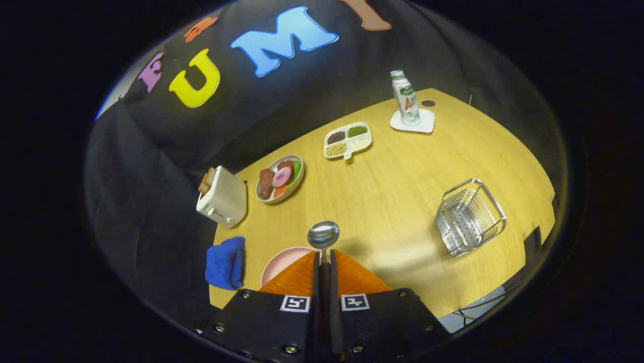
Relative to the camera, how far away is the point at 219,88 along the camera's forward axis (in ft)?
1.432

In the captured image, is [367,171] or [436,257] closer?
[436,257]

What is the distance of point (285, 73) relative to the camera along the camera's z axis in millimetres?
453

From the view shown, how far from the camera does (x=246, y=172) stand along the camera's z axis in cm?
76.0

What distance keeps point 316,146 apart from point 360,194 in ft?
1.056

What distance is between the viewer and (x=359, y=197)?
36.6 cm

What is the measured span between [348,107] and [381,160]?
37.3cm

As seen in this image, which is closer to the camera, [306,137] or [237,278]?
[237,278]

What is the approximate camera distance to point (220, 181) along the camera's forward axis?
0.480m

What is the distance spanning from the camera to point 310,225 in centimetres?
37.9

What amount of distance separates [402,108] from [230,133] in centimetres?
70.6

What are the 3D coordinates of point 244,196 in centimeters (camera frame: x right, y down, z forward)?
(-31.0, 3.8, 57.4)

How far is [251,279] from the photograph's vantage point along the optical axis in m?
0.337

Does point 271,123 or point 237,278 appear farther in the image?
point 271,123

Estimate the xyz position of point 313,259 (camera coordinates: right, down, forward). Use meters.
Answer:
(-0.011, 0.068, 0.126)

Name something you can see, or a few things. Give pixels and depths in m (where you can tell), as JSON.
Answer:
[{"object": "metal spoon", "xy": [323, 235]}, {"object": "blue cloth", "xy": [226, 262], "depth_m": 0.331}, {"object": "white toaster", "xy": [223, 199], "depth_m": 0.449}, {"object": "wire cutlery holder", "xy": [470, 216]}, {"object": "pink plate", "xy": [279, 265], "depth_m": 0.319}, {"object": "divided snack tray", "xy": [347, 139], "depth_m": 0.514}]

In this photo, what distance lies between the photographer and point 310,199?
1.430 ft

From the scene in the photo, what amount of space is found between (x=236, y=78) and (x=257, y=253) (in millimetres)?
704
